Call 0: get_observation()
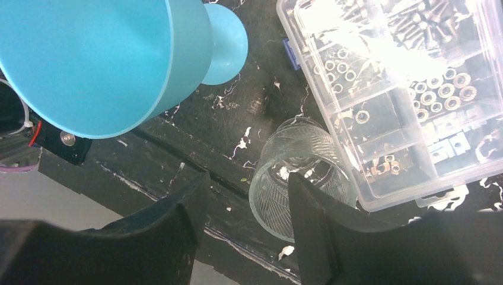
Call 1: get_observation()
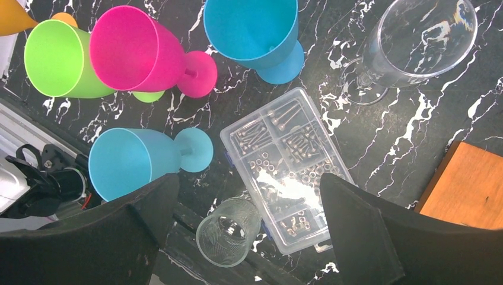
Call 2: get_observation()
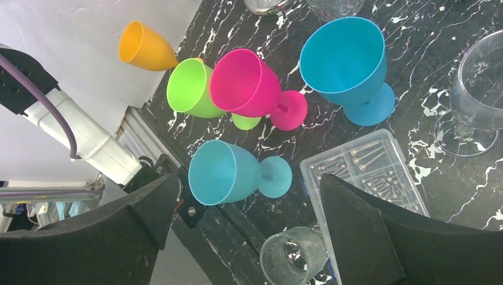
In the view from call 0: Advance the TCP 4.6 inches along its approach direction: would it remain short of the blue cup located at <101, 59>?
No

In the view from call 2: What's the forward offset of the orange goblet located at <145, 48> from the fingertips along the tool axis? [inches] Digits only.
14.4

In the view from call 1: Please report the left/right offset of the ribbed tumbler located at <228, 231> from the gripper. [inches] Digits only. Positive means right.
-1.3

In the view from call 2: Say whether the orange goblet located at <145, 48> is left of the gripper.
Yes

